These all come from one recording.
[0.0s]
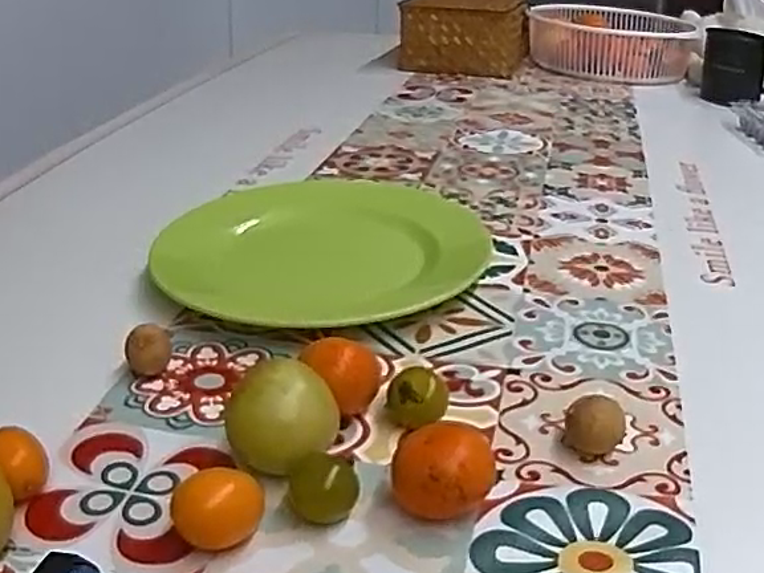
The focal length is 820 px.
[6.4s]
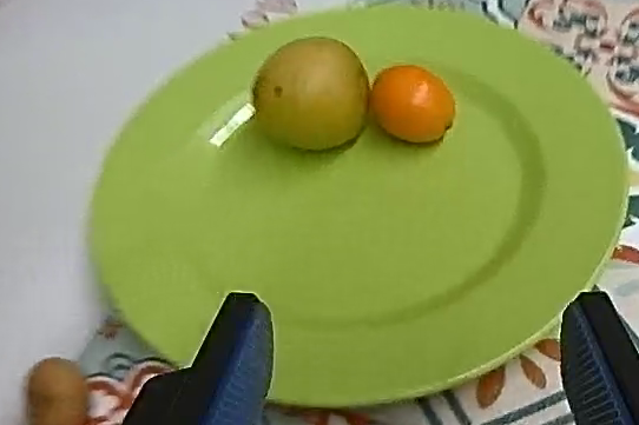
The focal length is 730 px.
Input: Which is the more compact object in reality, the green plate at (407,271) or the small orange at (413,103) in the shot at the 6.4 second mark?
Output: small orange
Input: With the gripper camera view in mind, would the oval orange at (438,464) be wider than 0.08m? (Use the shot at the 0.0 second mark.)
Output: no
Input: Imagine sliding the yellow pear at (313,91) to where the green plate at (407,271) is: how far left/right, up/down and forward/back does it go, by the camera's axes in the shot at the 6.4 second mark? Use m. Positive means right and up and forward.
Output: (0.038, -0.068, -0.021)
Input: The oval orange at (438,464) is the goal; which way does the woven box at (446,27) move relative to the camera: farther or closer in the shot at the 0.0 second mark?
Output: closer
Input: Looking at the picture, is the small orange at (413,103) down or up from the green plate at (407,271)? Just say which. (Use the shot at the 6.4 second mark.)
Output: up
